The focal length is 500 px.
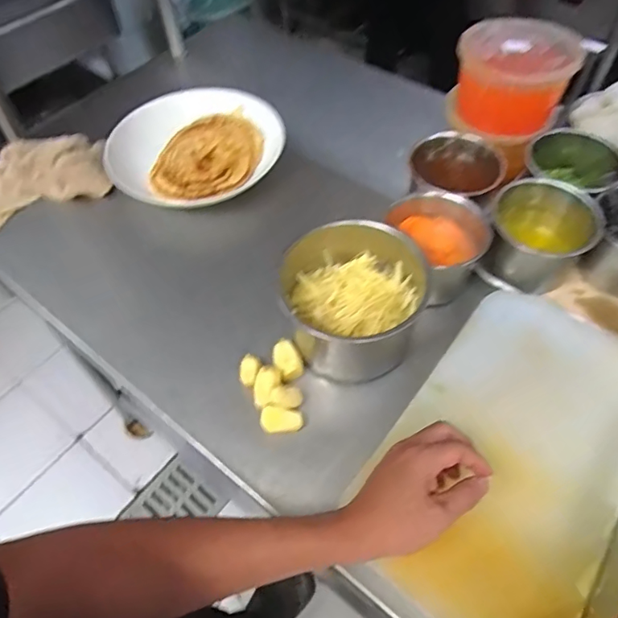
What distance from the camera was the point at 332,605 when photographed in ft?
3.839

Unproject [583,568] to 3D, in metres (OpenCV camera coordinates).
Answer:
(0.228, 0.215, 0.416)

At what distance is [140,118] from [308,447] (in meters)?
0.563

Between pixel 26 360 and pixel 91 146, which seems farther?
pixel 26 360

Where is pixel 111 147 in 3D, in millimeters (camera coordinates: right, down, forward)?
(-288, -235, 732)

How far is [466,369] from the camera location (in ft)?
1.738

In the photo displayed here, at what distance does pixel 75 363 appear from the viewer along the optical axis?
1.548 metres

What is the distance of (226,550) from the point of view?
1.211ft

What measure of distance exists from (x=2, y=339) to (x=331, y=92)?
1.328 m

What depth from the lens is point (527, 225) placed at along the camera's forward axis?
63.2 cm

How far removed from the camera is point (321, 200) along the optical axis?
795 mm

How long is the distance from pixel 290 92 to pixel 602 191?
0.497 meters

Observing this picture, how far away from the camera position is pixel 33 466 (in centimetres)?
139.3

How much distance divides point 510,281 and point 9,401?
1.474 meters

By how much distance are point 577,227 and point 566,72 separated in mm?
195

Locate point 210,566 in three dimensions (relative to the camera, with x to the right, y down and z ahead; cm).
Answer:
(-7.1, 18.5, 36.1)

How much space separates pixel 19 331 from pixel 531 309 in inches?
60.53

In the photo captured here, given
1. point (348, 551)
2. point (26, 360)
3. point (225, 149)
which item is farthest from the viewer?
point (26, 360)

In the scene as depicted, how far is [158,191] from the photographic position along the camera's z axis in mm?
722

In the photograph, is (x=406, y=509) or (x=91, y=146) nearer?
(x=406, y=509)

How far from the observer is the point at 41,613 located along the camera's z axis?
30.7 centimetres

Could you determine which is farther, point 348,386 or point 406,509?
point 348,386

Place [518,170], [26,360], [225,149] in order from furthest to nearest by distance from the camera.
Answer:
[26,360]
[225,149]
[518,170]
